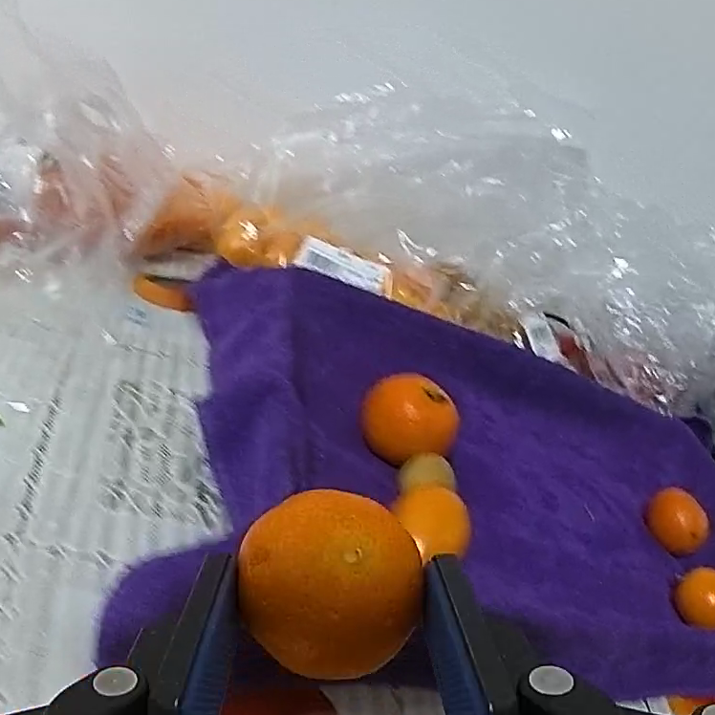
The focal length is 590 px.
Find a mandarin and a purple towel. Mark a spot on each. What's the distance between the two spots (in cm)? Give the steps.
Mandarin: pixel (410, 416), depth ≈ 24.9 cm
Purple towel: pixel (552, 484), depth ≈ 31.1 cm
Gap across the image ≈ 9.7 cm
Depth gap = 31.1 - 24.9 = 6.2 cm
Total distance = √(gap across the image² + depth gap²) = √(9.7² + 6.2²) = 11.5 cm
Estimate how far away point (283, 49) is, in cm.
37.0
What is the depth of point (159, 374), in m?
0.257
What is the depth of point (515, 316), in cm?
39.6
